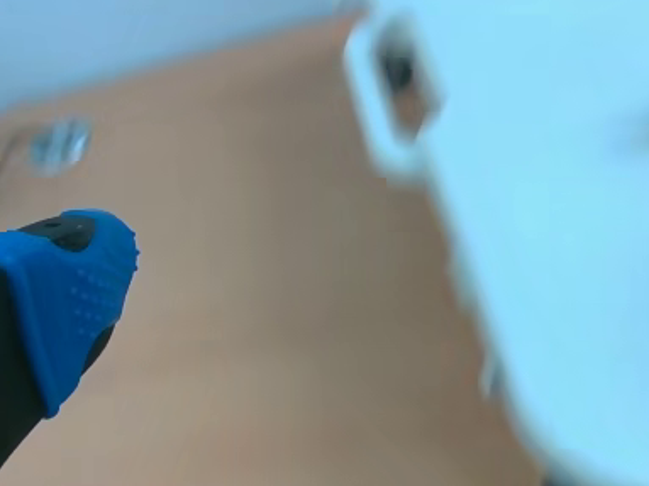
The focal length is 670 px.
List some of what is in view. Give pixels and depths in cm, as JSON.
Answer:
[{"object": "wooden floor", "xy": [248, 356], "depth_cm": 56.5}]

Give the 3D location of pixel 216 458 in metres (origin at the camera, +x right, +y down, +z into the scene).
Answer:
(-0.083, 0.166, 0.522)

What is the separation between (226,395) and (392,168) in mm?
266

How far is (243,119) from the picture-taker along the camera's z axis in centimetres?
74.1

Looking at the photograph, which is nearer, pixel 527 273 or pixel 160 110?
pixel 527 273

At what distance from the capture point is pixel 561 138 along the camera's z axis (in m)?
0.352

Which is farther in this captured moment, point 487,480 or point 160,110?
point 160,110

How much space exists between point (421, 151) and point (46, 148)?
0.574 m

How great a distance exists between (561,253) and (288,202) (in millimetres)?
376

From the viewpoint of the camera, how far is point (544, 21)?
1.352 feet

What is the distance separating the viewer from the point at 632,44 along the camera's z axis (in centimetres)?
38.4

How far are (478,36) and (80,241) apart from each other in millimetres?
366

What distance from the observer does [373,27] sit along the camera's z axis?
1.458 ft

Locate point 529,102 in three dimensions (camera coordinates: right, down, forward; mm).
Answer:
(116, -80, 372)

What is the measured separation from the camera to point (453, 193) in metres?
0.342

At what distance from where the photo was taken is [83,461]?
546mm

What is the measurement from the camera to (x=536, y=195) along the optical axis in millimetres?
332

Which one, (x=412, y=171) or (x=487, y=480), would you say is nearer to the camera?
(x=412, y=171)
